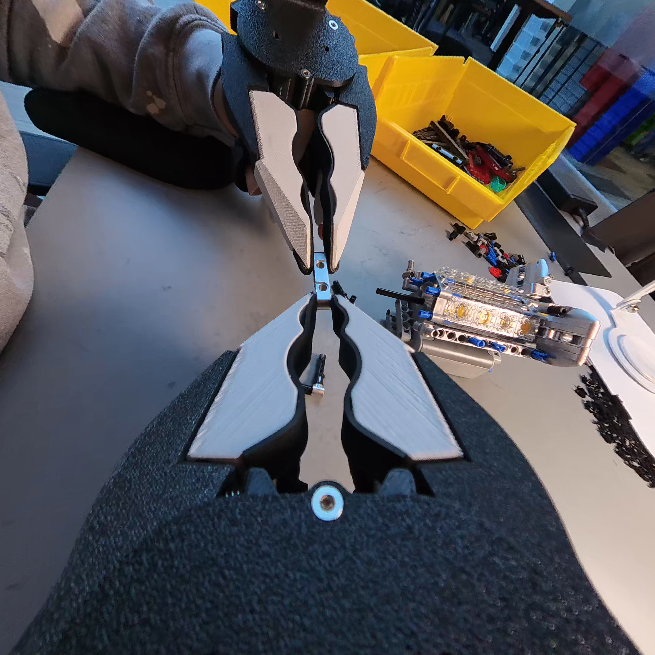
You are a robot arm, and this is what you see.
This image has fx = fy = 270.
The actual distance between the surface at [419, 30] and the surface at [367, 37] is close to 103.8 inches.
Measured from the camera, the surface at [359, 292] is 9.8 inches away.
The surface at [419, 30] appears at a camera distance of 86.3 inches.
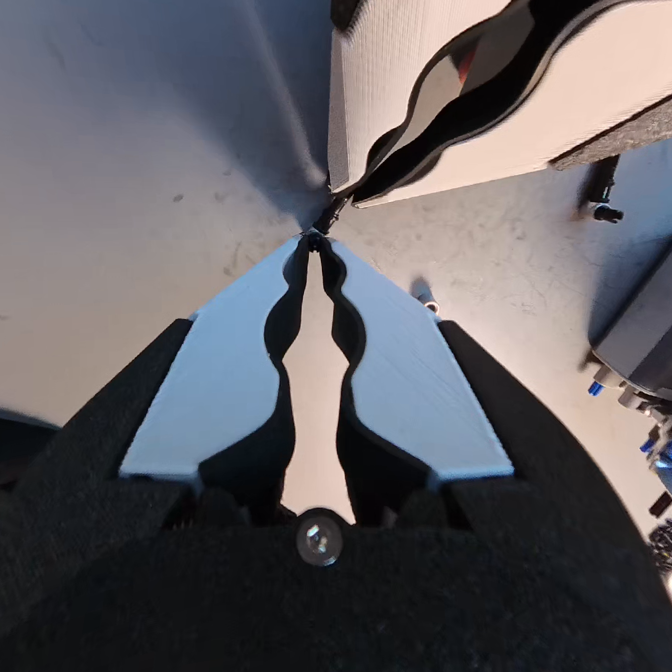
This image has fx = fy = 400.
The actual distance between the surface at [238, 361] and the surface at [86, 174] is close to 4.2 inches.
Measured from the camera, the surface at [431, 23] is 2.8 inches away.
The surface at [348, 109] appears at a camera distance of 3.8 inches.
